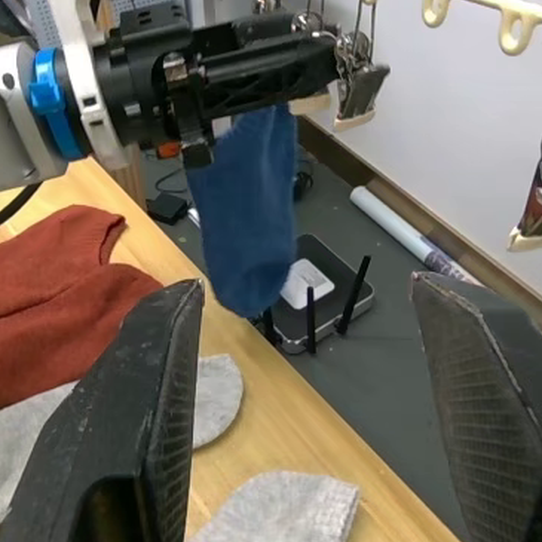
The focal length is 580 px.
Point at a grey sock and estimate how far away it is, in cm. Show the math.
Position in the image: (276, 535)
Opposite edges: (199, 531), (348, 531)
Size in the image = 348 - 199 = 149 px
True size: about 8.6 cm
Distance from the camera = focal length * true size / size in the image = 580 * 8.6 / 149 = 33.5 cm
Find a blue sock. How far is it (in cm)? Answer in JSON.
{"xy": [244, 190], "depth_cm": 37.3}
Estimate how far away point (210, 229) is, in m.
0.401
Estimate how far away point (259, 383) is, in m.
0.413
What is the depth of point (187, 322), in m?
0.086
